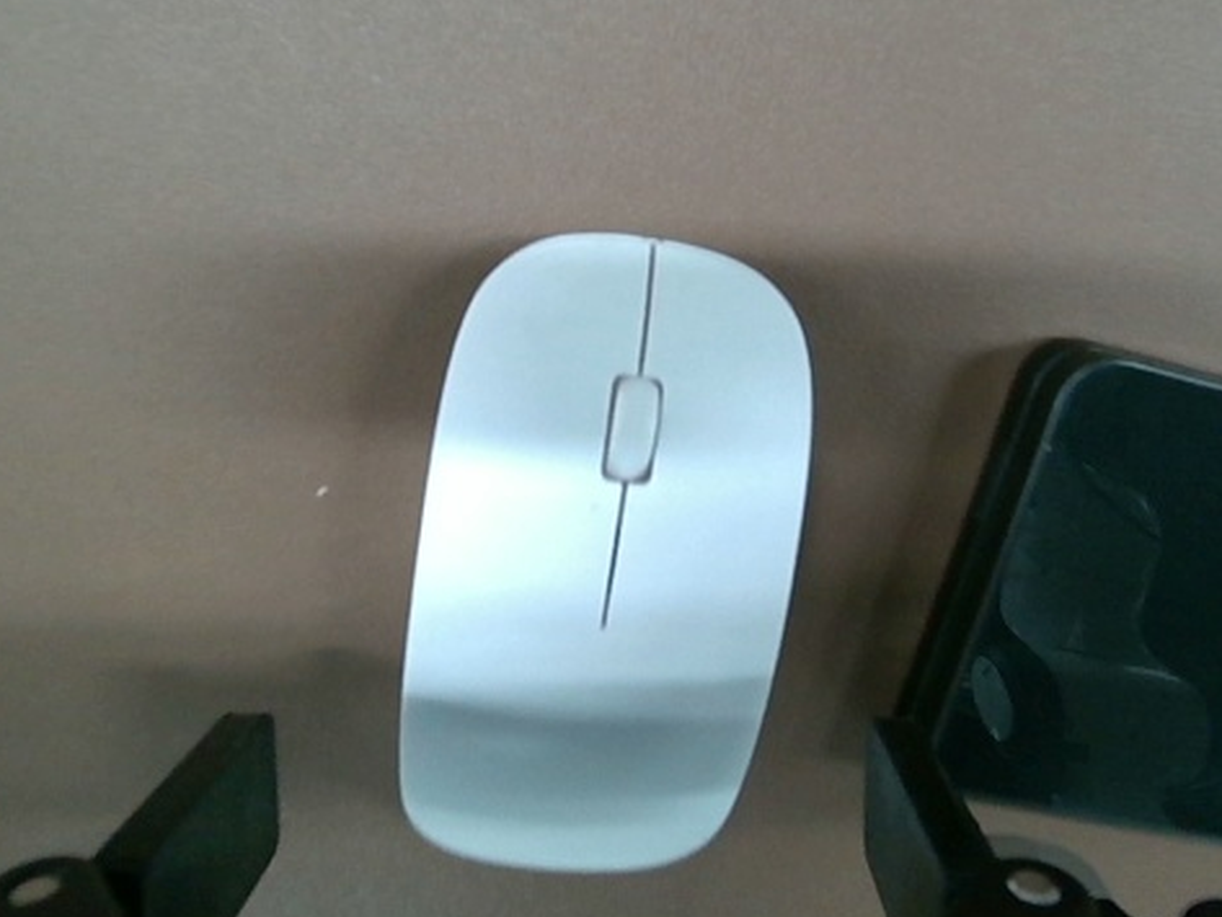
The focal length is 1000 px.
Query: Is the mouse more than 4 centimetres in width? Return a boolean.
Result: True
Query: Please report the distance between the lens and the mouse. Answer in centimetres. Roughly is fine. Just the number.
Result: 16
